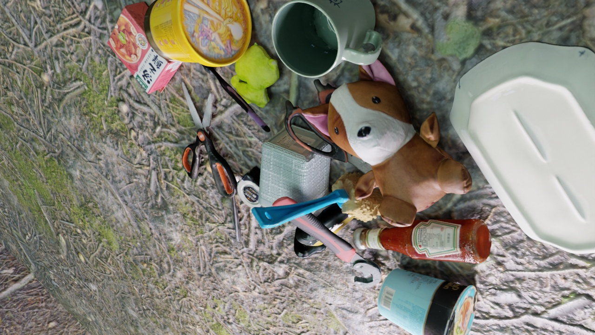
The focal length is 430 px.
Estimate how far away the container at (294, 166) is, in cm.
64.9
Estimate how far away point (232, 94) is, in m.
0.65
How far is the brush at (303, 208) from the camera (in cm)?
54.8
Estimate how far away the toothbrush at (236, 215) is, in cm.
85.3
